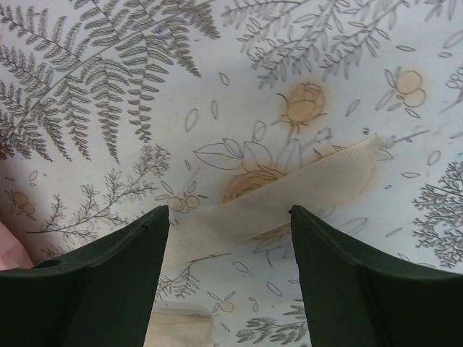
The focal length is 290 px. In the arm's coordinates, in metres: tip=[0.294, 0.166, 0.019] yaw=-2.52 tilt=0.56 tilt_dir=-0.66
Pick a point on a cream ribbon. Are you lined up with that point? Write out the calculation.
Cream ribbon: pixel (336, 178)
Where the gripper would land: (232, 206)
Gap right in the picture ~ 0.053 m
Gap up in the picture ~ 0.020 m
Picture right, in the arm's axes = (cos(yaw), sin(yaw)) = (cos(-2.52), sin(-2.52)) = (-0.813, -0.582)
Picture up, in the arm's axes = (-sin(yaw), cos(yaw)) = (0.582, -0.813)
Move = gap right * picture right + gap up * picture up = 0.053 * (-0.813, -0.582) + 0.020 * (0.582, -0.813) = (-0.031, -0.047) m
Target = tip + move = (0.294, 0.166) + (-0.031, -0.047) = (0.263, 0.119) m
Length of the move = sqrt((-0.031)**2 + (-0.047)**2) = 0.056 m
Lined up (within 0.02 m)? 0.056 >= 0.02, so no
